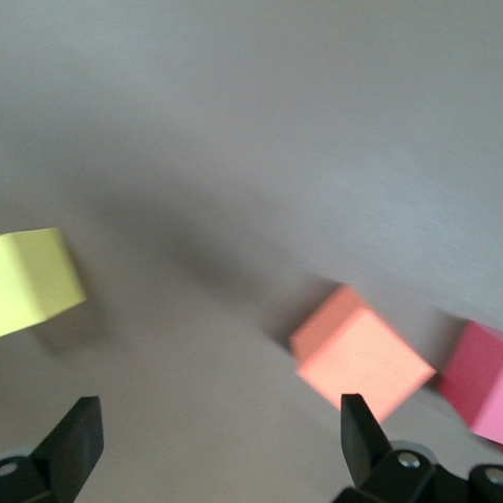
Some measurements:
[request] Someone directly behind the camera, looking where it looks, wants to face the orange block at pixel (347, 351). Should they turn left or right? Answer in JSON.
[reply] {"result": "right"}
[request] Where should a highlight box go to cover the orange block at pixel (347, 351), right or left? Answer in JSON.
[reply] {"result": "right"}
